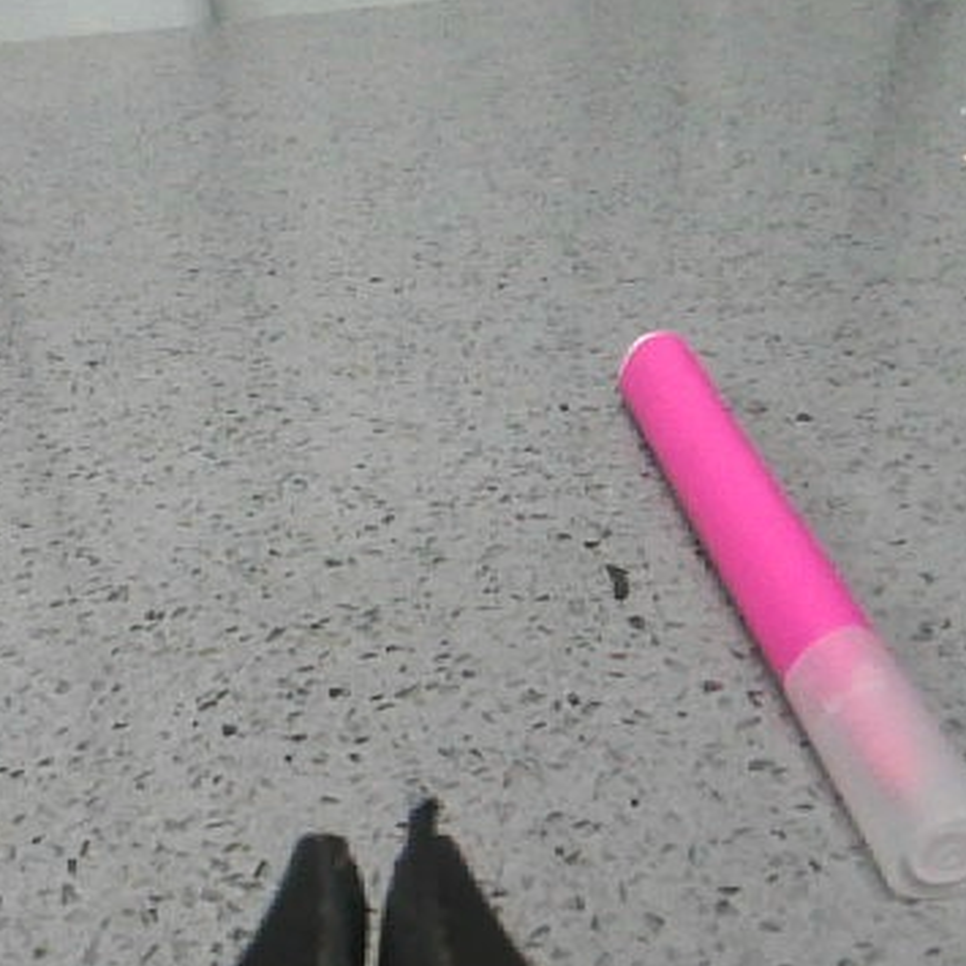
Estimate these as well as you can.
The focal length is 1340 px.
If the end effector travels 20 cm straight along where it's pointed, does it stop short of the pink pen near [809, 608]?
No
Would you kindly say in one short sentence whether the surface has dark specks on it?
Yes, the surface has dark specks on it.
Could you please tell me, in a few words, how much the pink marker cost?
Can't tell from the photo.
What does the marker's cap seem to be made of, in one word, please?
Plastic
